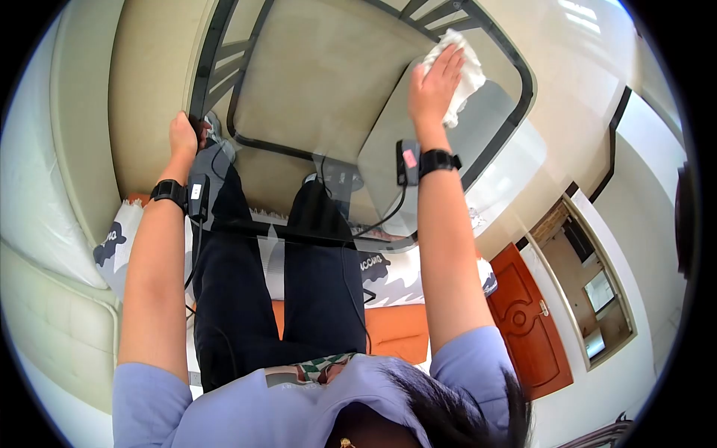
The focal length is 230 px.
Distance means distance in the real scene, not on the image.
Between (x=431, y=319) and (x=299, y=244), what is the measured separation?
1.512 feet

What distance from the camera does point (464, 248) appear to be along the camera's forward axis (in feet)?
0.858

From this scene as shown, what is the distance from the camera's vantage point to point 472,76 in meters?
0.316

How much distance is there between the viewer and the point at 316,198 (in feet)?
2.368

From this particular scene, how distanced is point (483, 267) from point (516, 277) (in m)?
0.948

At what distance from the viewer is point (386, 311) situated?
53.64 inches

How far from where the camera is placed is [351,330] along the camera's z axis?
1.532 feet

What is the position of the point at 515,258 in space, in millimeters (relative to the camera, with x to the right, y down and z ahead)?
(1845, 403, 1917)

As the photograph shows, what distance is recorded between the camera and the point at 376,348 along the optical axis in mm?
1367

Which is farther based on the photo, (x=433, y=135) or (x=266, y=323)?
(x=266, y=323)

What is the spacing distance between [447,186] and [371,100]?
624 millimetres

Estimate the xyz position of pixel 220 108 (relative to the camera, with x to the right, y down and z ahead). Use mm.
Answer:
(-434, -398, 652)

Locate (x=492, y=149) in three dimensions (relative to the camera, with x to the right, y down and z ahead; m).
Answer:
(0.394, -0.190, 0.492)

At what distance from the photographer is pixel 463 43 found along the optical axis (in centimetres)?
26.4

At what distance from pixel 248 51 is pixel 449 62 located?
0.571 metres

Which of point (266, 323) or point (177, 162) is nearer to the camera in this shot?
point (177, 162)

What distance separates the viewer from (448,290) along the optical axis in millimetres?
247

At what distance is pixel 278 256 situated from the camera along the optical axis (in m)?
0.846

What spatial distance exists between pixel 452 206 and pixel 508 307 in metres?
2.770

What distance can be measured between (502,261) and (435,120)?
233.4 cm
